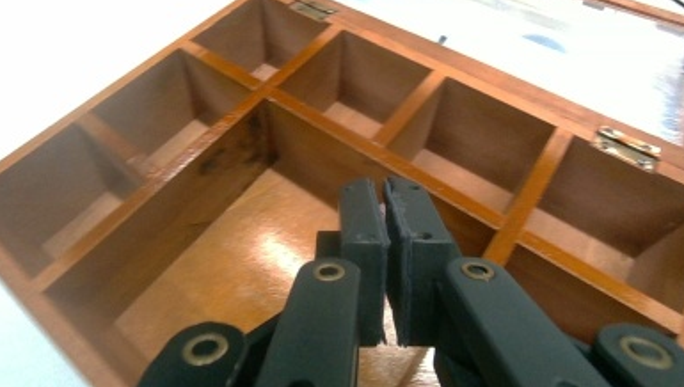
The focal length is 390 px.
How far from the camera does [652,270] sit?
0.541ft

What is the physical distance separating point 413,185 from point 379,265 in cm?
3.2

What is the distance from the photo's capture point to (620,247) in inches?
7.51

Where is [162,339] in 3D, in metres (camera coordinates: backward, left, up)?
(-0.174, 0.081, -0.066)

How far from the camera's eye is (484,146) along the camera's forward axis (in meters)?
0.205

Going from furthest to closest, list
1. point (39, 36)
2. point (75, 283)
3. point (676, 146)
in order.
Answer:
point (39, 36)
point (676, 146)
point (75, 283)

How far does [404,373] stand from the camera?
0.166 metres

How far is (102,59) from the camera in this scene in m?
0.280

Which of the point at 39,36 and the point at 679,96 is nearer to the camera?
the point at 679,96

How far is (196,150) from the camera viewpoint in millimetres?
168

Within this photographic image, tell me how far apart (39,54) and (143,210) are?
22.0cm

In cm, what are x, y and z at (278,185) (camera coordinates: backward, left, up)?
(-21.4, 3.5, 0.5)

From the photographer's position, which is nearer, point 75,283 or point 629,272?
point 75,283

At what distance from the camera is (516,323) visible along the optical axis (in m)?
0.056

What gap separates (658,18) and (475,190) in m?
0.209

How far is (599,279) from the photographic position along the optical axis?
135 millimetres

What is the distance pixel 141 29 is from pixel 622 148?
326 millimetres

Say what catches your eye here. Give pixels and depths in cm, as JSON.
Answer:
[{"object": "box", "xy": [189, 164], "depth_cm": 16.5}]
